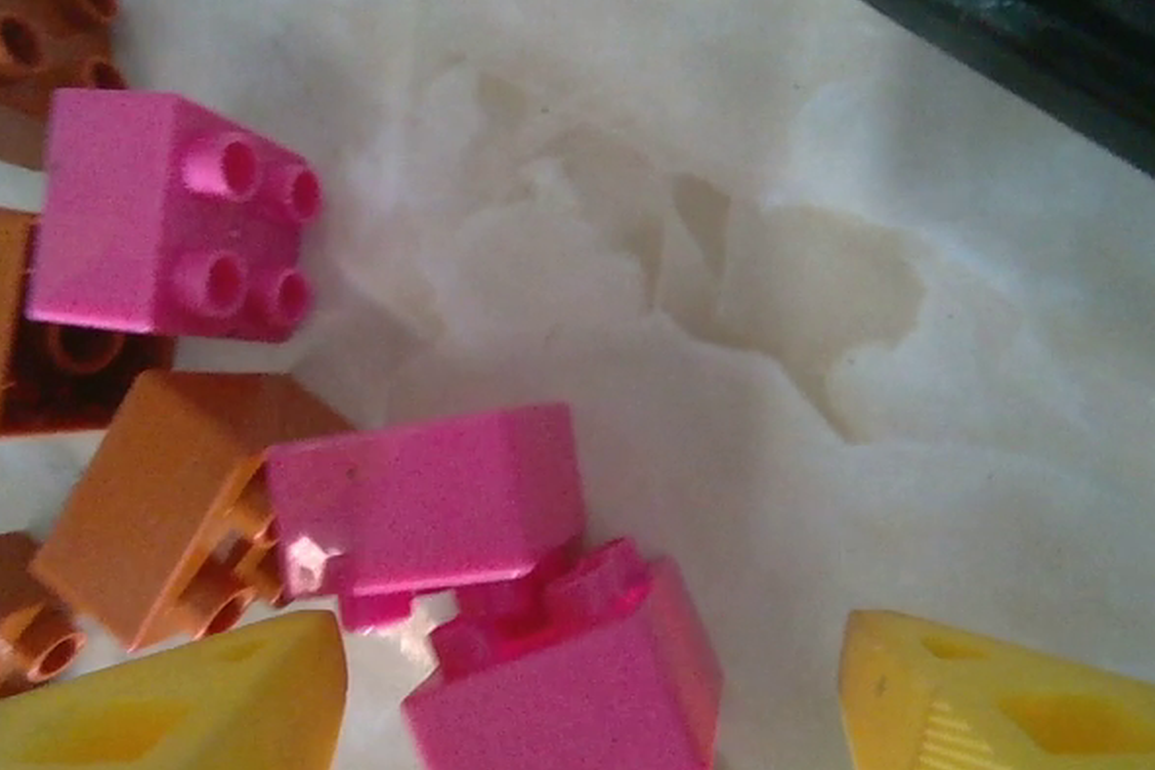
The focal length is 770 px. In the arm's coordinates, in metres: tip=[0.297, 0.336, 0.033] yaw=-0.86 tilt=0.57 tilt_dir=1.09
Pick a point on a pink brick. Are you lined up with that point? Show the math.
Pink brick: pixel (559, 704)
Spot straight below the gripper: (593, 650)
Gap right in the picture ≈ -0.002 m
Gap up in the picture ≈ -0.004 m
Picture right, in the arm's axes = (cos(yaw), sin(yaw)) = (cos(-0.86), sin(-0.86)) = (0.652, -0.758)
Picture up, in the arm's axes = (-sin(yaw), cos(yaw)) = (0.758, 0.652)
Move = gap right × picture right + gap up × picture up = -0.002 × (0.652, -0.758) + (-0.004) × (0.758, 0.652) = (-0.004, -0.001) m
Target = tip + move = (0.297, 0.336) + (-0.004, -0.001) = (0.293, 0.335) m
Distance to move = √((-0.004)² + (-0.001)²) = 0.004 m
Lined up (within 0.02 m)? 0.004 < 0.02, so yes
